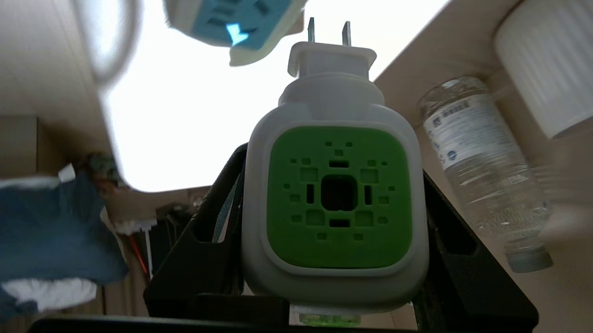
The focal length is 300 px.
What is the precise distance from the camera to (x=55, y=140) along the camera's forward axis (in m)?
1.353

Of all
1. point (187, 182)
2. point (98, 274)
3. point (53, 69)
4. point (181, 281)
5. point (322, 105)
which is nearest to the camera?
point (181, 281)

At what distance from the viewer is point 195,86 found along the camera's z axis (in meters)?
0.202

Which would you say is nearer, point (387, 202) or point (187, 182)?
point (387, 202)

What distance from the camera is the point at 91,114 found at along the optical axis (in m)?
1.285

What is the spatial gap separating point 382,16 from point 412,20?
0.085ft

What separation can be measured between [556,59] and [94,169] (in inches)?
75.83

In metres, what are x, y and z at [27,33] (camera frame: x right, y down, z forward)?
(-0.810, -0.405, 0.888)

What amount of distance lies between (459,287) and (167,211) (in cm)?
292.7

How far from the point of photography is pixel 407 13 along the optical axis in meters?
0.193

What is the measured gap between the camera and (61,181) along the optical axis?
1.089 metres

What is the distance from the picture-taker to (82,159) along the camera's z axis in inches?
61.54

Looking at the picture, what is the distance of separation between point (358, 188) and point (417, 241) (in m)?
0.019

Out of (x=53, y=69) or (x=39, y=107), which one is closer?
(x=53, y=69)

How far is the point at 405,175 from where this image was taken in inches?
3.09

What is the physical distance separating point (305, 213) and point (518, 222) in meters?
0.267

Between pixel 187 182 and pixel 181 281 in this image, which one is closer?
pixel 181 281

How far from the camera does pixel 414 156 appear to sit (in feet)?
0.268

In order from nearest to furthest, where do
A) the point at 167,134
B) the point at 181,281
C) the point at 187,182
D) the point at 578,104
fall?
the point at 181,281 → the point at 578,104 → the point at 167,134 → the point at 187,182

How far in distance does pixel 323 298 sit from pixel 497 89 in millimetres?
332

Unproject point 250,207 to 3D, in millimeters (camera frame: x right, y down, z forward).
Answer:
(-12, 10, 77)

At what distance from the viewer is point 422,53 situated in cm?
24.1

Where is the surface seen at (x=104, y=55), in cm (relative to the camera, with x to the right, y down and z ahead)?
(-11.0, -6.4, 16.9)
